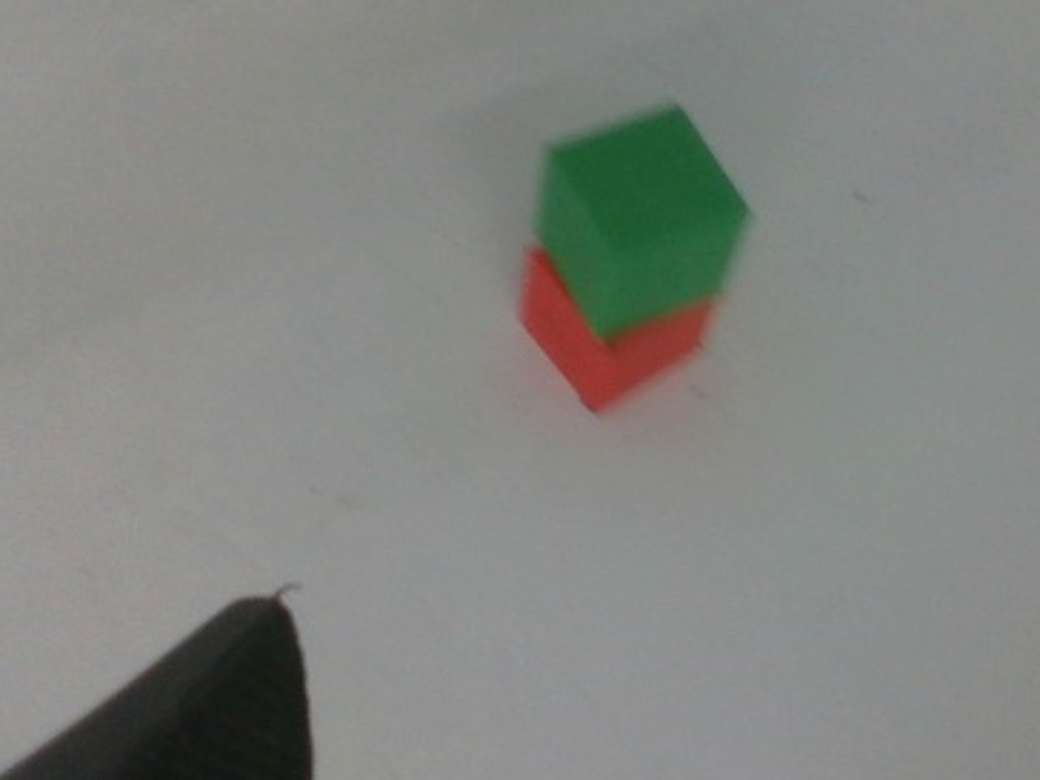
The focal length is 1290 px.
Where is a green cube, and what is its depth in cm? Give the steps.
Location: (641, 218)
Edges: (605, 131), (678, 307)
Size in the image = √((678 − 605)² + (307 − 131)²) = 191 px
Real size ≈ 6.5 cm
Depth = focal length × real size / size in the image = 1290 × 6.5 / 191 = 43.9 cm
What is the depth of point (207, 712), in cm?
9.6
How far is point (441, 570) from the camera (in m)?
0.45
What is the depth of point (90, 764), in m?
0.09
